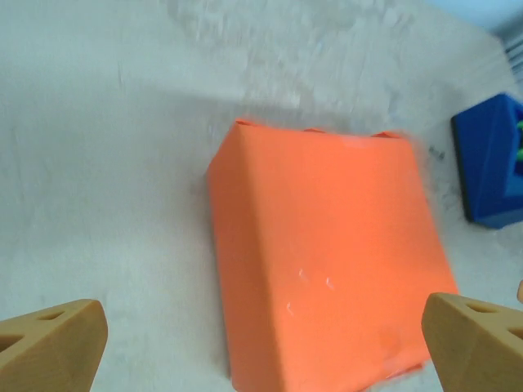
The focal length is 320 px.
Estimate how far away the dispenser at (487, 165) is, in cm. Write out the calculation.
Real span: about 15.8 cm
Edge pixels: (487, 100), (487, 227)
Apparent span = 227 - 100 = 127 px
Depth = focal length * real span / apparent span = 320 * 15.8 / 127 = 39.8 cm
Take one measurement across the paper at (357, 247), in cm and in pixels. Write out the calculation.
Real span: about 15.5 cm
Edge pixels: (217, 265), (438, 238)
Apparent span = sqrt((438 - 217)^2 + (265 - 238)^2) = 223 px
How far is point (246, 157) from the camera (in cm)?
17.6
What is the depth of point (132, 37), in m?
0.243
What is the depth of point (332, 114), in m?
0.323
